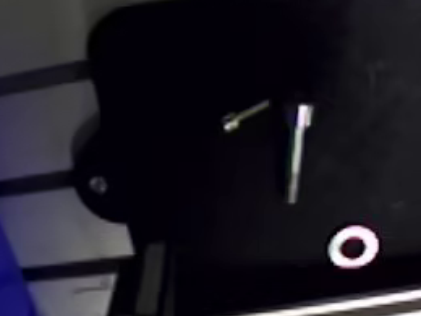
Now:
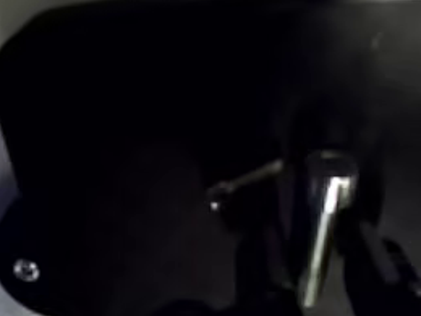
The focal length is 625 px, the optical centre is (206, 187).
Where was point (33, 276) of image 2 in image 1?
[102, 188]
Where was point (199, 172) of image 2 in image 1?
[217, 110]
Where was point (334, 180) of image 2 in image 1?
[302, 107]
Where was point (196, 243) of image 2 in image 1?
[216, 161]
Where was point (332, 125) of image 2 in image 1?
[301, 76]
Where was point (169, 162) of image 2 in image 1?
[197, 104]
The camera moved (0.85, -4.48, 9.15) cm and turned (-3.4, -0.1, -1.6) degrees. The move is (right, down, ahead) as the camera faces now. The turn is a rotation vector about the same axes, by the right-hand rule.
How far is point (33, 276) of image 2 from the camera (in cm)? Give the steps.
In image 1: (102, 188)
Lens distortion: too large to triangulate
Depth ≈ 18.7 cm
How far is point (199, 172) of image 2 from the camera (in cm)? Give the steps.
In image 1: (217, 110)
Lens distortion: small
With the camera's turn undone = (217, 110) rotated by (3.4, 0.1, 1.6) degrees = (221, 72)
Parallax in y = 72 - 172 = -100 px
Pixels from centre = 72 - 187 = -115 px
Depth = (focal length · move down - pixels from centre · move ahead) / parallax = (625 · (-4.48) - (-115) · 9.15) / (-100) = (-2800 - (-1052.25)) / (-100) = -1747.75 / (-100) = 17.5 cm
